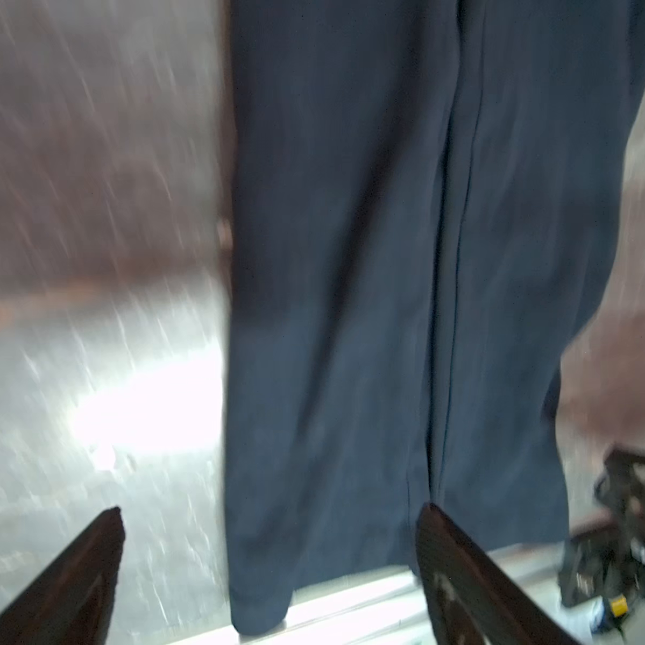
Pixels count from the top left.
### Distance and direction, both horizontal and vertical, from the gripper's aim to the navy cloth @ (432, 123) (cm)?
Right by 7.6 centimeters, then up by 8.8 centimeters.

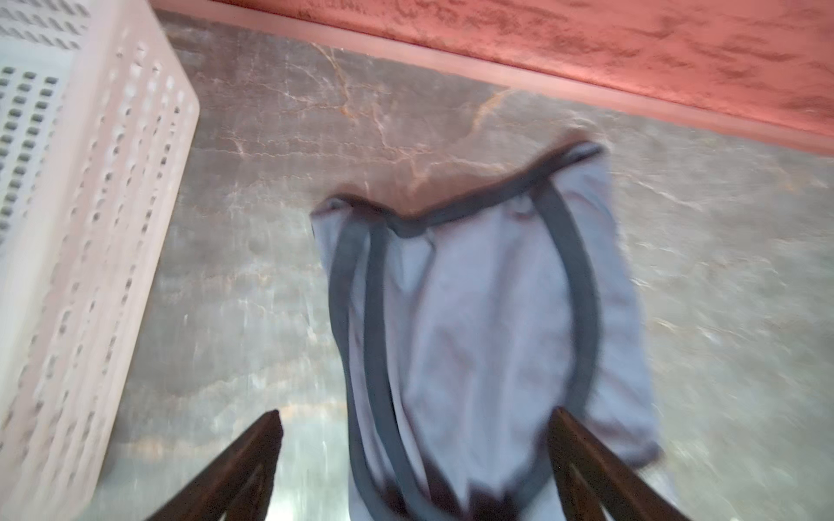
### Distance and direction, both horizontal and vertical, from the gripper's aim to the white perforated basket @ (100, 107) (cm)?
Left by 14.7 centimeters, then up by 8.5 centimeters.

